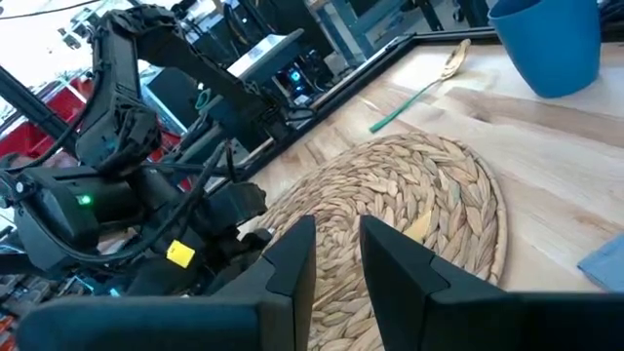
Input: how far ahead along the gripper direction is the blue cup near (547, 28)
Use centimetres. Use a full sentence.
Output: Measured along the approach axis, the fingertips are short of the blue cup near (547, 28) by 20.0 cm.
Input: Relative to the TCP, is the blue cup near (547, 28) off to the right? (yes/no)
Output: yes
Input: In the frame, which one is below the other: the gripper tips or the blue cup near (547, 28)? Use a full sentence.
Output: The gripper tips appear below the blue cup near (547, 28) in the frame.
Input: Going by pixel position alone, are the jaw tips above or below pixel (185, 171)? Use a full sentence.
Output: The jaw tips appear below pixel (185, 171) in the photo.
